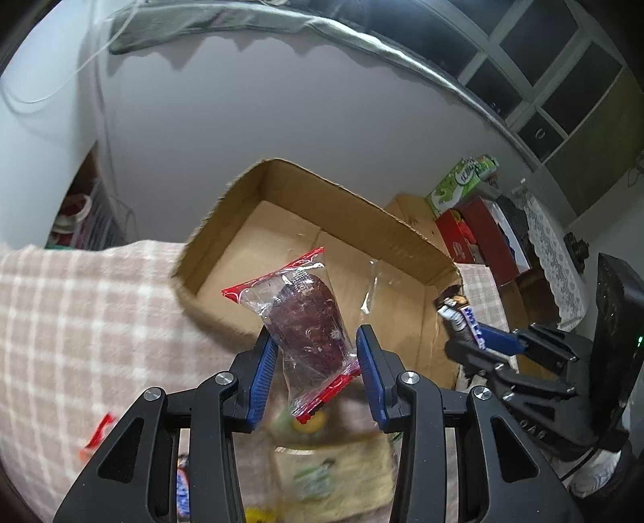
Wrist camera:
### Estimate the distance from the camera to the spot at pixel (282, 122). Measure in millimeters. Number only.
518

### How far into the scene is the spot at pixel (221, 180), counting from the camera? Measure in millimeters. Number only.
641

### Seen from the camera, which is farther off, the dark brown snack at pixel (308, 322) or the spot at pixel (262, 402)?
dark brown snack at pixel (308, 322)

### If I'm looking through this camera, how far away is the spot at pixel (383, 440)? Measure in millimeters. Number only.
173

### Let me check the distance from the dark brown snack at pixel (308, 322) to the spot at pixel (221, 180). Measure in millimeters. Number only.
660

